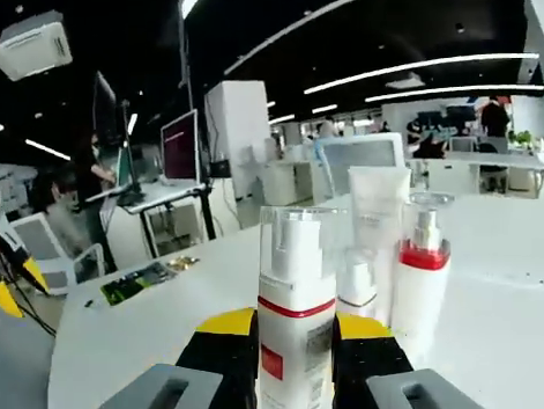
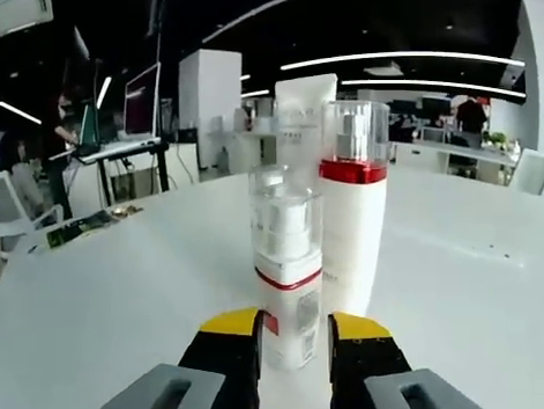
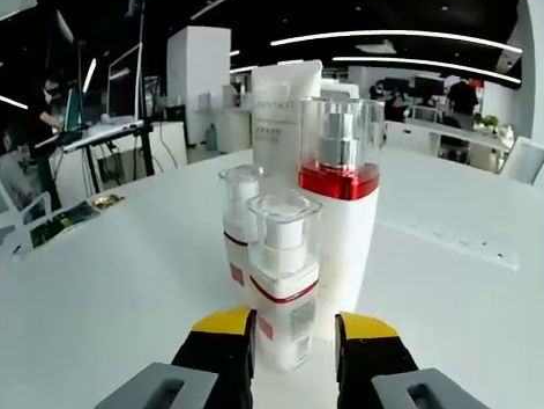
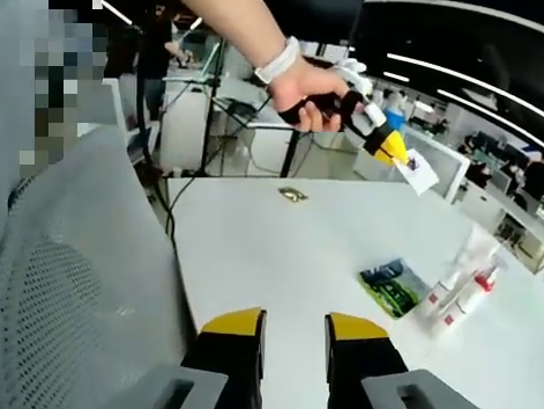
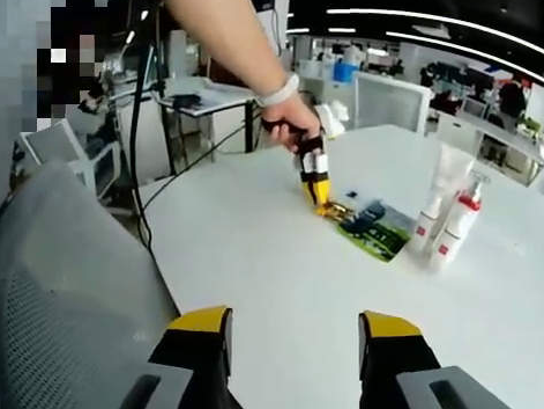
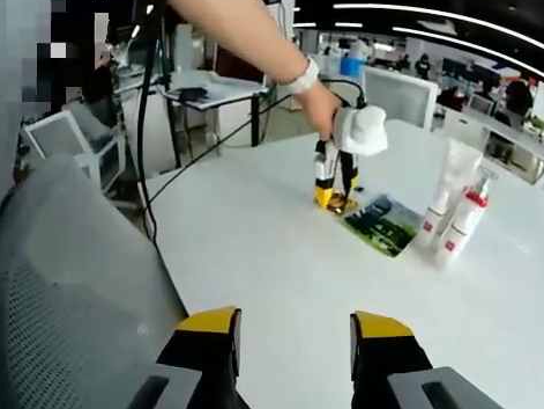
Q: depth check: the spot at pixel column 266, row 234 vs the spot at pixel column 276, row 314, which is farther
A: The spot at pixel column 266, row 234
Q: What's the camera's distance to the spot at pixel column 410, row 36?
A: Around 382.8 centimetres
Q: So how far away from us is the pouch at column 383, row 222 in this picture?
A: Around 39.6 centimetres
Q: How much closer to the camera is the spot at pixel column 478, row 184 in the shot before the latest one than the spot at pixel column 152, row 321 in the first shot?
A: 4.8 centimetres
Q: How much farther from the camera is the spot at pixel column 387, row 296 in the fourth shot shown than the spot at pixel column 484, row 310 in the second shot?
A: 22.1 centimetres
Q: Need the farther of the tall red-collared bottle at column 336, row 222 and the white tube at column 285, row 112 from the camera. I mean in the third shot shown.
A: The white tube
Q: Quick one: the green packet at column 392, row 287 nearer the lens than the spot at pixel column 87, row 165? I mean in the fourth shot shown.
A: Nope
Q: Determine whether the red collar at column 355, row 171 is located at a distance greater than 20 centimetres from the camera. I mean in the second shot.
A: Nope
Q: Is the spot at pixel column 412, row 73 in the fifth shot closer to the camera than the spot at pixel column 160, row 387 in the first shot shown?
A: Nope
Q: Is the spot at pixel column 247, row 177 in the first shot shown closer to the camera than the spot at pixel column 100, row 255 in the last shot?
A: Nope
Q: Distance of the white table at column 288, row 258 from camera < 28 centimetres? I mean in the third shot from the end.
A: Nope
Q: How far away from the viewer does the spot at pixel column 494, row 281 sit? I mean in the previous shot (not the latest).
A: Around 27.9 centimetres
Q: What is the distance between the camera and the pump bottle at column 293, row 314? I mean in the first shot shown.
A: Around 8.5 centimetres
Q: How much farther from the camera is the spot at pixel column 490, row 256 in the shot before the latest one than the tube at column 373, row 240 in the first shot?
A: 14.5 centimetres
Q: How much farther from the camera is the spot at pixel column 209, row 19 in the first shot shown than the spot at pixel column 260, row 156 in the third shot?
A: 225.8 centimetres
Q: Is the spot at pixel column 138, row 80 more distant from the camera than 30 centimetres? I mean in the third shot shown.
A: Yep
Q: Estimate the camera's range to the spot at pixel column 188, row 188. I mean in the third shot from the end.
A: Around 53.3 centimetres
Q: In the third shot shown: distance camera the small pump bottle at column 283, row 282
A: Around 9.8 centimetres
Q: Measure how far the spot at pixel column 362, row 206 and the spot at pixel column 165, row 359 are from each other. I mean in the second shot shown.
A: Around 17.3 centimetres
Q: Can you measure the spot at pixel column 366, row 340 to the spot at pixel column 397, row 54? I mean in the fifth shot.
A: Around 598.2 centimetres
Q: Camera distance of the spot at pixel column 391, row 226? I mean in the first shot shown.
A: Around 17.1 centimetres
